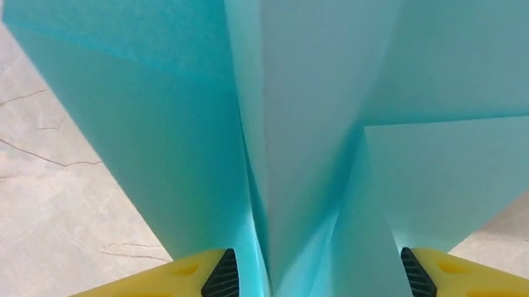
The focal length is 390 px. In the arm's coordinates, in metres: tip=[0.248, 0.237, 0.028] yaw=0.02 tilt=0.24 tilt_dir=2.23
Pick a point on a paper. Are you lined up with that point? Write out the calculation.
Paper: at (308, 71)
Spot straight below the gripper: (324, 237)
Gap right in the picture: about -0.002 m
Gap up in the picture: about 0.046 m
Picture right, in the arm's axes = (cos(yaw), sin(yaw)) = (cos(0.02), sin(0.02)) = (1.000, 0.020)
Picture up, in the arm's axes = (-sin(yaw), cos(yaw)) = (-0.020, 1.000)
Move = gap right * picture right + gap up * picture up = -0.002 * (1.000, 0.020) + 0.046 * (-0.020, 1.000) = (-0.003, 0.046) m
Goal = tip + move = (0.248, 0.237) + (-0.003, 0.046) = (0.245, 0.283) m
Length of the move = sqrt((-0.003)^2 + 0.046^2) = 0.046 m
Lined up (within 0.02 m)? 0.046 >= 0.02, so no
